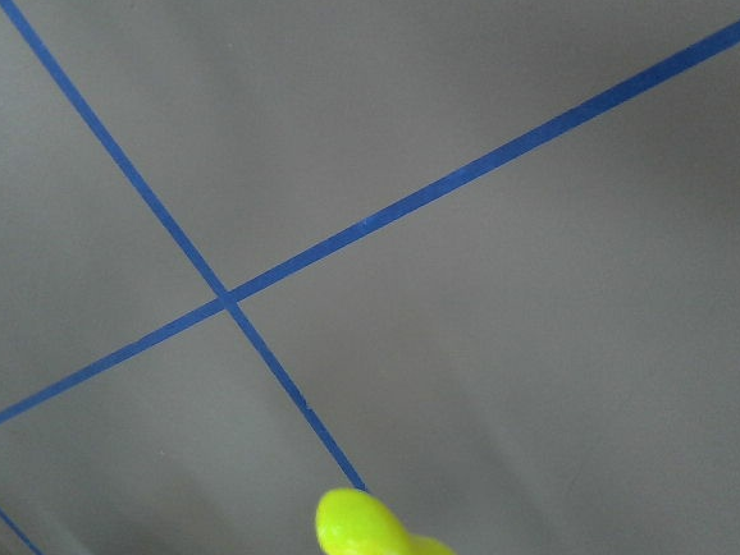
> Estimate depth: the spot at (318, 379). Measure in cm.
Estimated at 43.7 cm.
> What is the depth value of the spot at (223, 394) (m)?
That's 0.465 m.
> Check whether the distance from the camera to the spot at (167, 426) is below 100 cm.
yep
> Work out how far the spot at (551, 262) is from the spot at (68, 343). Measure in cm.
Straight line: 38.0 cm.
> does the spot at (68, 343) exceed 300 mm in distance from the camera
yep
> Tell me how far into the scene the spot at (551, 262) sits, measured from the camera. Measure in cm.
Looks like 36.0 cm.
